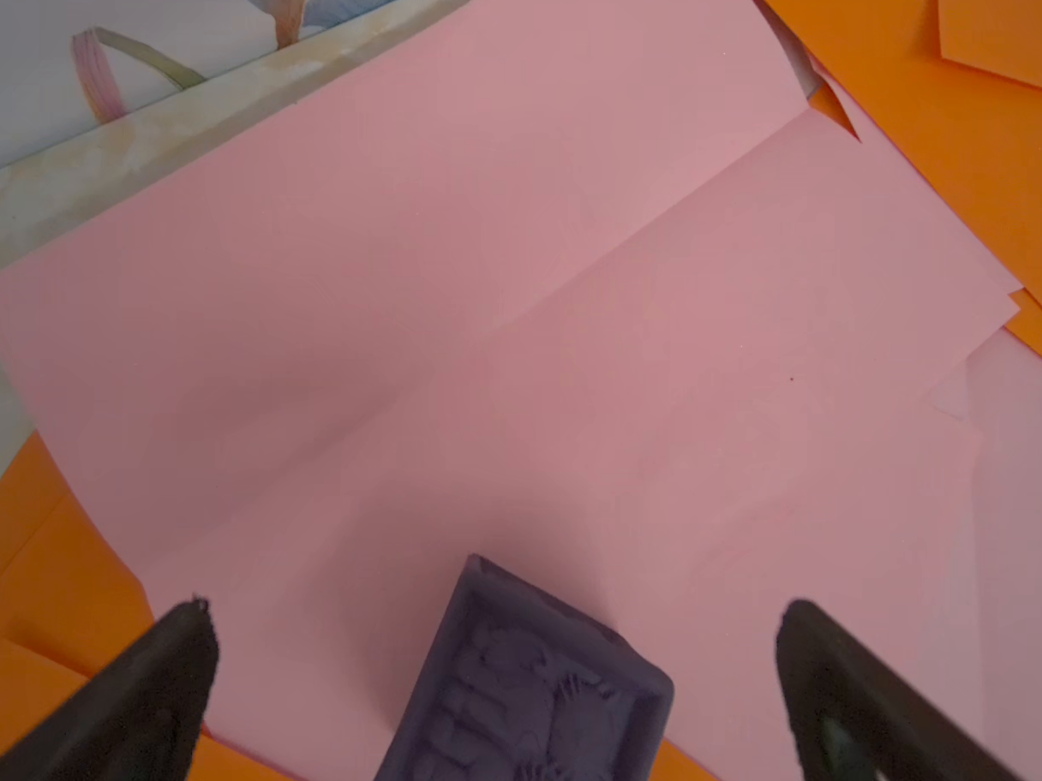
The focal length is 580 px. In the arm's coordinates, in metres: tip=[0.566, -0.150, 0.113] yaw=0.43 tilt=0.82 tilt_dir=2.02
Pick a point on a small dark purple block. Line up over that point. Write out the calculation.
Small dark purple block: at (525, 743)
Spot straight below the gripper: (502, 607)
Gap right in the picture ≈ 0.005 m
Gap up in the picture ≈ -0.027 m
Picture right, in the arm's axes = (cos(yaw), sin(yaw)) = (cos(0.43), sin(0.43)) = (0.909, 0.417)
Picture up, in the arm's axes = (-sin(yaw), cos(yaw)) = (-0.417, 0.909)
Move = gap right × picture right + gap up × picture up = 0.005 × (0.909, 0.417) + (-0.027) × (-0.417, 0.909) = (0.016, -0.022) m
New position = tip + move = (0.566, -0.150) + (0.016, -0.022) = (0.582, -0.172) m
Length of the move = √(0.016² + (-0.022)²) = 0.027 m
Lined up already (within 0.02 m)? 0.027 ≥ 0.02, so no
